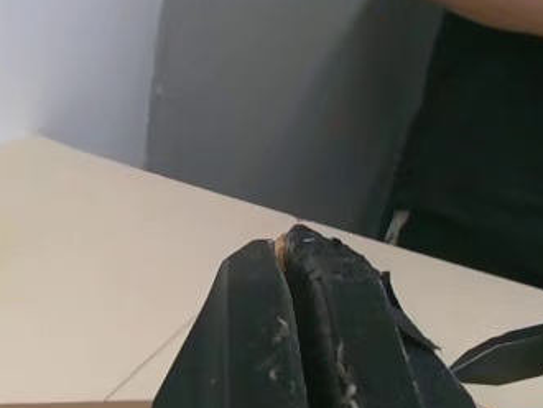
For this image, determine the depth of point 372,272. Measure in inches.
approximately 3.1 inches
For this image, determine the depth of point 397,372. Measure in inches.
approximately 2.5 inches
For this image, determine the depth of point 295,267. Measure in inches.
approximately 3.3 inches
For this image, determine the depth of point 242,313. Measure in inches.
approximately 2.8 inches
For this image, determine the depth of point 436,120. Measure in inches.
approximately 34.0 inches
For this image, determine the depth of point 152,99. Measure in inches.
approximately 43.1 inches
